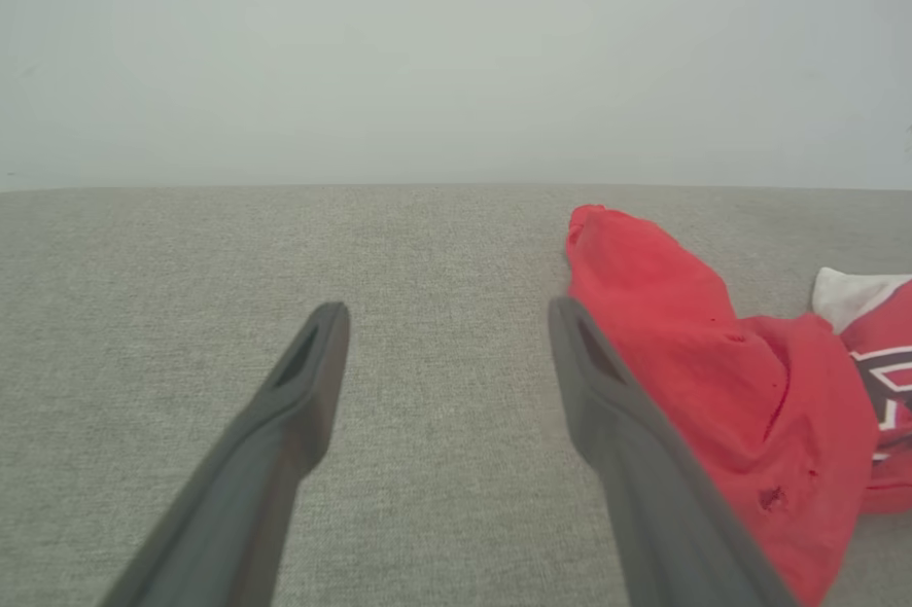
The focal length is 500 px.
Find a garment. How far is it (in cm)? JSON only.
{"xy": [747, 378], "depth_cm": 17.3}
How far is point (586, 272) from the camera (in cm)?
25.8
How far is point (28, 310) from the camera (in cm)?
25.5
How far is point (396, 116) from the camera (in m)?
0.555
